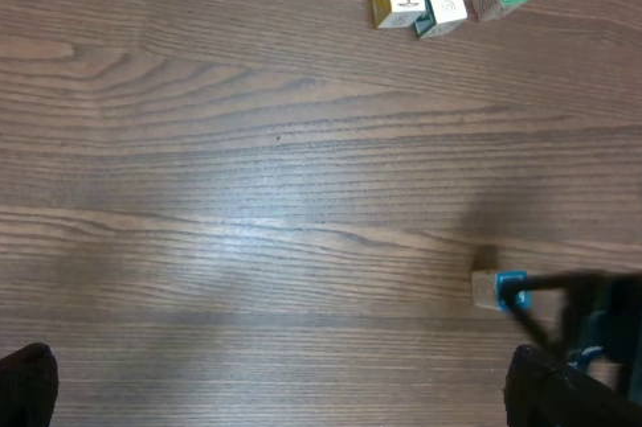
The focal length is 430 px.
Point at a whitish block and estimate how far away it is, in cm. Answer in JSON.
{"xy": [403, 3], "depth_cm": 34.2}
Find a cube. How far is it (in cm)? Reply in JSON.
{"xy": [494, 1], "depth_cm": 36.9}
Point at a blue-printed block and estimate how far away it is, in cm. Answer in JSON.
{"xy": [520, 296], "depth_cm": 29.3}
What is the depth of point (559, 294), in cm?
39.1
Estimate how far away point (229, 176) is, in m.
0.333
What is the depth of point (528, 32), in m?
0.403
